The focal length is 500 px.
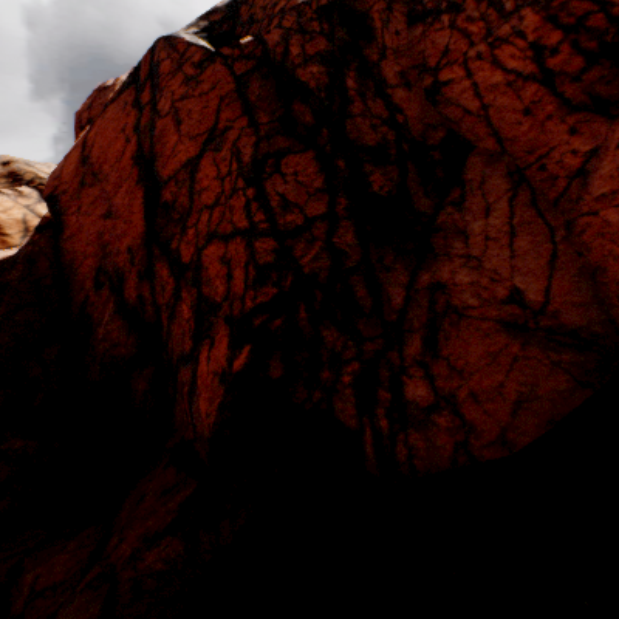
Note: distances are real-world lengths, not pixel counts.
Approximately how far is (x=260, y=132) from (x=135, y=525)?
755cm

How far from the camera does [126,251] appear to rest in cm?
1174

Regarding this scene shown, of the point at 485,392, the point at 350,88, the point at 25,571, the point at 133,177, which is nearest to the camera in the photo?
the point at 485,392

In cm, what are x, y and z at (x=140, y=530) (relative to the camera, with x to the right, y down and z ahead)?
(-269, 339, 809)

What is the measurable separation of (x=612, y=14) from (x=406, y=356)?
22.3ft

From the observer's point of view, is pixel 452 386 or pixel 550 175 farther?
pixel 550 175

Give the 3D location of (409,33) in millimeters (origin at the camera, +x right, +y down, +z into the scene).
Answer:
(2251, -6281, 10712)

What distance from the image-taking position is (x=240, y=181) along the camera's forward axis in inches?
370

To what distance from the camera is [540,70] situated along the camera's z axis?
348 inches

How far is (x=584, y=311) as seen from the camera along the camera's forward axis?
828 cm

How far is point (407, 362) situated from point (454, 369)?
717 millimetres

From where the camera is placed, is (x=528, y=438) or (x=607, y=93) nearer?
(x=528, y=438)

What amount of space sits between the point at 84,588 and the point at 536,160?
10.2 m

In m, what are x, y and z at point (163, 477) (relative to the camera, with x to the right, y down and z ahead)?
(-2.57, 2.85, 8.87)

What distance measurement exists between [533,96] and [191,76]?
24.6ft

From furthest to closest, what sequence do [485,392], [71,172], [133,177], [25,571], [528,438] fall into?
[71,172] > [133,177] > [25,571] > [485,392] > [528,438]

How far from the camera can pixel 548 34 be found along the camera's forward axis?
8642mm

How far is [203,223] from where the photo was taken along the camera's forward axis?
9.90m

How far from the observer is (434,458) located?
7.73 m

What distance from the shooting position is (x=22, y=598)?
8.25 meters

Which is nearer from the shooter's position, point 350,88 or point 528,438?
point 528,438

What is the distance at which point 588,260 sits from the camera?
27.6 feet

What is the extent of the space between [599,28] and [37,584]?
1320 centimetres
